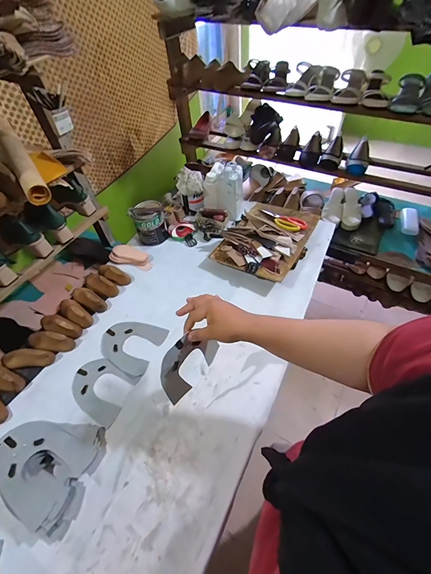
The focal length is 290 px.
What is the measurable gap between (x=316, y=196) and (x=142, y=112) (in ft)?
3.425

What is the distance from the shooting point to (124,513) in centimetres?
59.3

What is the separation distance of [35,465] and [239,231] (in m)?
0.796

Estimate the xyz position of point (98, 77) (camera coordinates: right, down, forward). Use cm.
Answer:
(-51.6, -93.1, 123.8)

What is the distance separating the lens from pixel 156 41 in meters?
1.435

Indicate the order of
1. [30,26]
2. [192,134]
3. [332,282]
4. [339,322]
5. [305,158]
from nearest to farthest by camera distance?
[339,322] < [30,26] < [305,158] < [192,134] < [332,282]

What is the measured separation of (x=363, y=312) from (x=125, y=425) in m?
1.441

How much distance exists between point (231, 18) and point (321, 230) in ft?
2.671

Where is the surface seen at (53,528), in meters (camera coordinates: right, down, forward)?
(-0.307, 0.459, 0.583)

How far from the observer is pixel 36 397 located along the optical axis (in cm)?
76.0

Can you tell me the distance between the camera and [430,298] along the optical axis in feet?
4.136

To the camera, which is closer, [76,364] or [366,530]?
[366,530]

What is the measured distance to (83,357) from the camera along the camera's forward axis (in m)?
0.813

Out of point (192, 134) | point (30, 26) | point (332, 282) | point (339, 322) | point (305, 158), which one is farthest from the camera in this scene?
point (332, 282)

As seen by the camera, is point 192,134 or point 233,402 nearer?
point 233,402

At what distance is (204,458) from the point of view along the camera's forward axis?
0.643m

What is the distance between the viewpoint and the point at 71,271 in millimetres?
1226

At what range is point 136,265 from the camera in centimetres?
100.8

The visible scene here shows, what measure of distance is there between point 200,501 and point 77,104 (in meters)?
1.454

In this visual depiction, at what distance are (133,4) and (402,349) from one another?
1.781 metres

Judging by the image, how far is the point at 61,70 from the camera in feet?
3.573

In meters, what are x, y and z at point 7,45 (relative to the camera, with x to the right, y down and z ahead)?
(-0.446, -0.521, 0.605)

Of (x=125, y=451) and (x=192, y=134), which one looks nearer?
(x=125, y=451)
